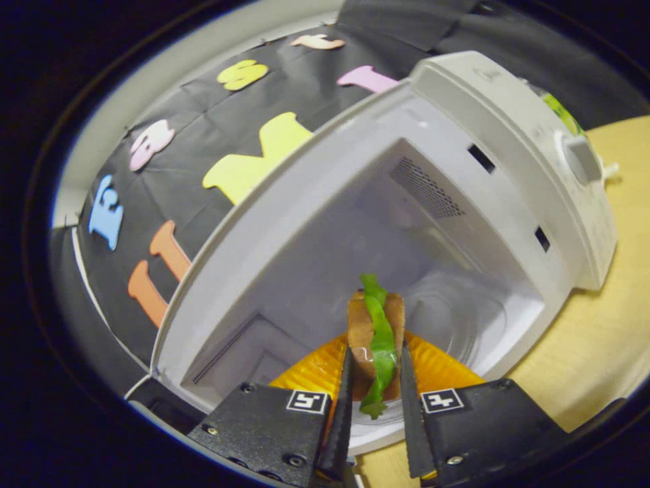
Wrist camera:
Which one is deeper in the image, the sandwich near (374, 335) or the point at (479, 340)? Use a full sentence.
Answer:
Of the point at (479, 340) and the sandwich near (374, 335), the camera is farther from the point at (479, 340).
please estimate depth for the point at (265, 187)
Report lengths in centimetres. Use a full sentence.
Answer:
The estimated depth of the point at (265, 187) from the camera is 9.8 centimeters.
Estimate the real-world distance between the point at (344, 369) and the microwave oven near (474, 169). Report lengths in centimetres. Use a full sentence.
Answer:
In the real scene, the point at (344, 369) and the microwave oven near (474, 169) are separated by 13.7 centimeters, point to point.
